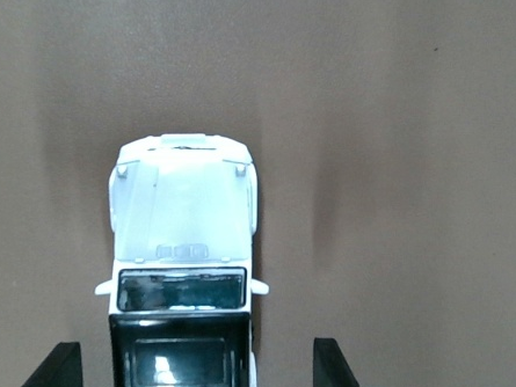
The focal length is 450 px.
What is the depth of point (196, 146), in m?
0.154
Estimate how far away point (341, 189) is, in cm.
18.2
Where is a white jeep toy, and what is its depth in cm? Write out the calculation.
Position in the image: (184, 285)
Edges: (110, 296), (251, 296)
Size in the image = 251 - 110 = 141 px
Real size ≈ 4.4 cm
Depth = focal length × real size / size in the image = 450 × 4.4 / 141 = 14.0 cm
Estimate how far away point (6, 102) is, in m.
0.173
